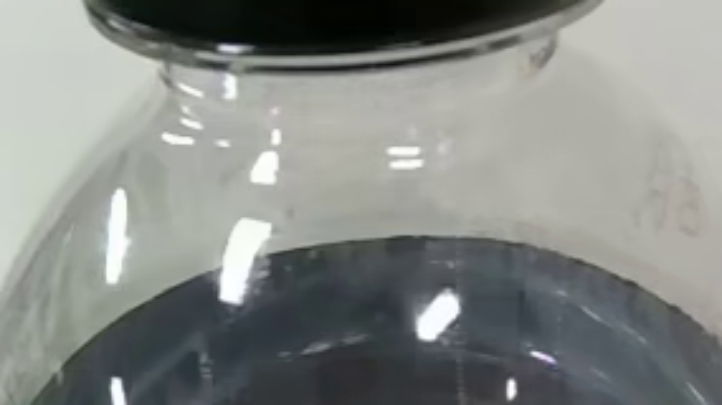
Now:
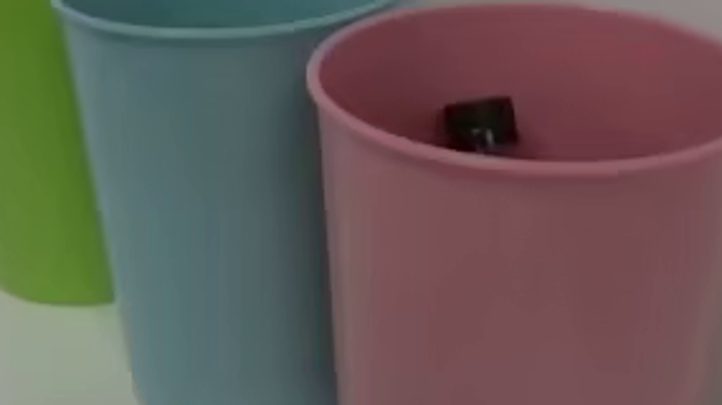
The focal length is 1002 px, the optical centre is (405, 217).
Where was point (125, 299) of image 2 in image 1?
out of view
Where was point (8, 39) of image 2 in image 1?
out of view
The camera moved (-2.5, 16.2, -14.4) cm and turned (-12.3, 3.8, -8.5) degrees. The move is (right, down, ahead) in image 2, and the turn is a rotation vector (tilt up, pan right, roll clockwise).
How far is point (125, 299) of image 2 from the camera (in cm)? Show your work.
In image 1: out of view, so can't triangulate
Depth by eye ~ 50.6 cm
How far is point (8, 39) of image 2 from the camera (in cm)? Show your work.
In image 1: out of view, so can't triangulate
Depth by eye ~ 52.8 cm
